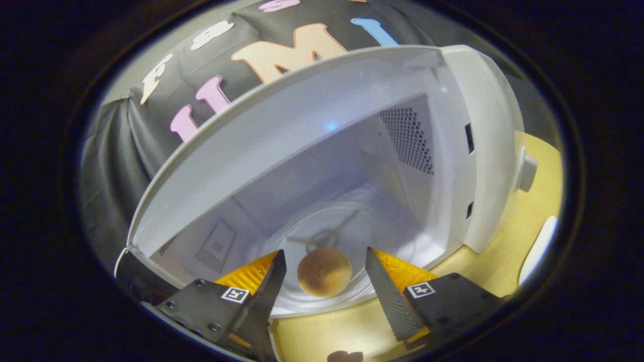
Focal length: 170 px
(1) Give me the range from the camera to the spot at pixel <400, 196>. (Unit: cm)
Solution: 19.2 cm
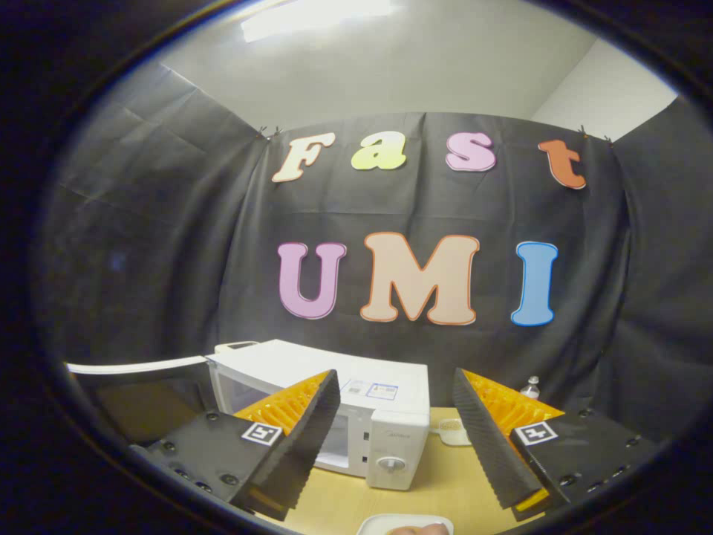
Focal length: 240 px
(2) Give me the range from the camera to the microwave oven at <376, 416>. (Unit: cm)
Solution: 25.9 cm
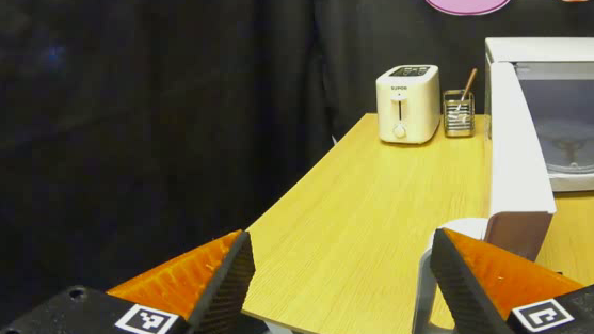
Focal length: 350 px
(3) Give me the range from the camera to the spot at pixel <470, 243>. (Unit: cm)
Solution: 12.4 cm
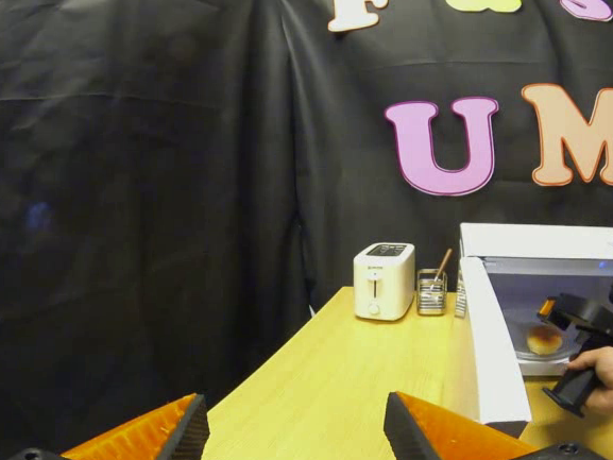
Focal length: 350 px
(4) Give me the range from the camera to the spot at pixel <285, 253>. (Unit: cm)
Solution: 99.6 cm
